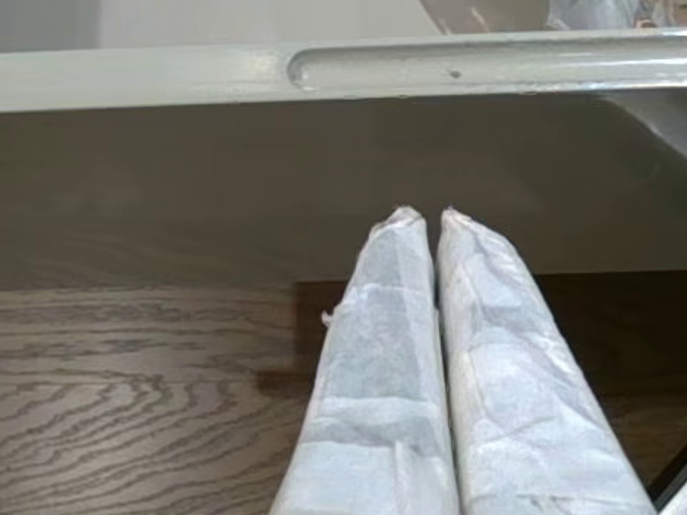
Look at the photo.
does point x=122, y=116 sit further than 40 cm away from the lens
No
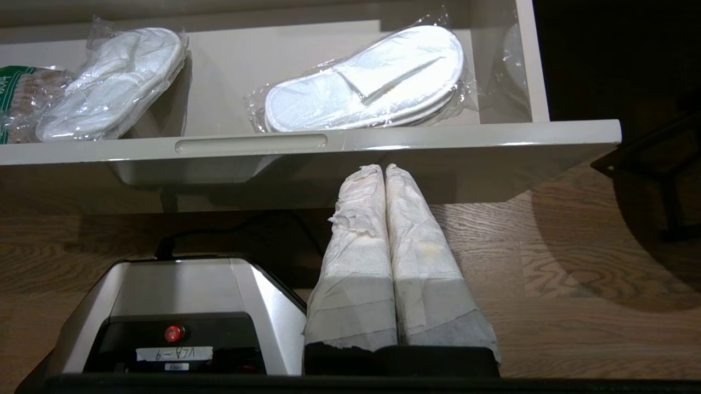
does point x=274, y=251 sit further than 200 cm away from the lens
No
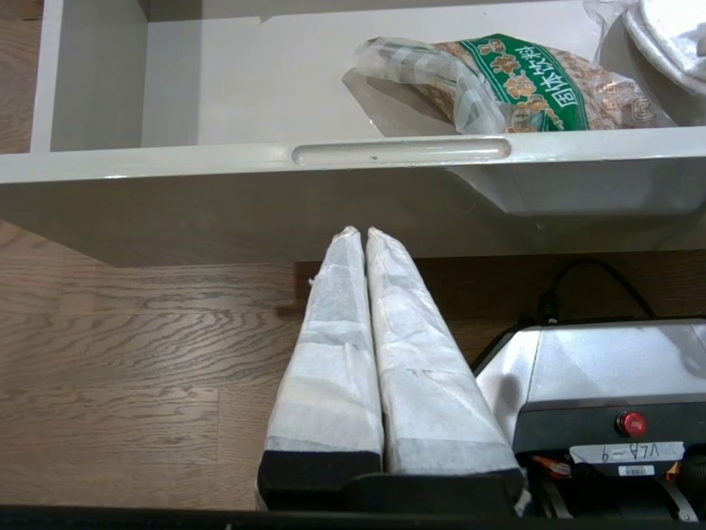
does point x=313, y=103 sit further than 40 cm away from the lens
Yes
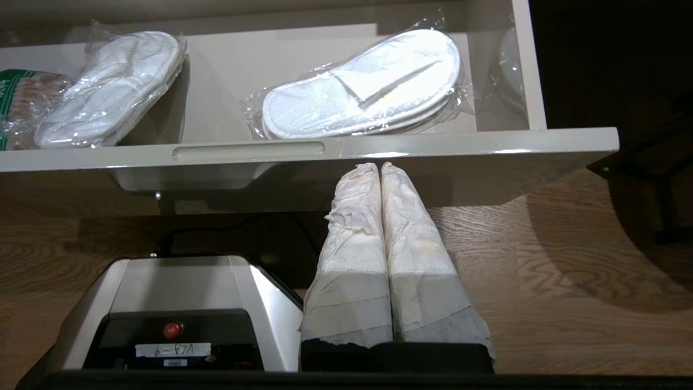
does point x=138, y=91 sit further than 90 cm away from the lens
No
